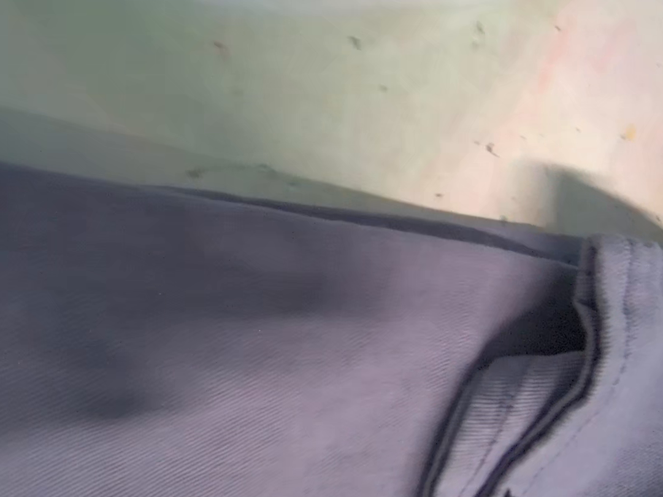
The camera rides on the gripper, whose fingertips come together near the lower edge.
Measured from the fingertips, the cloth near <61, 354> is 3 inches away.
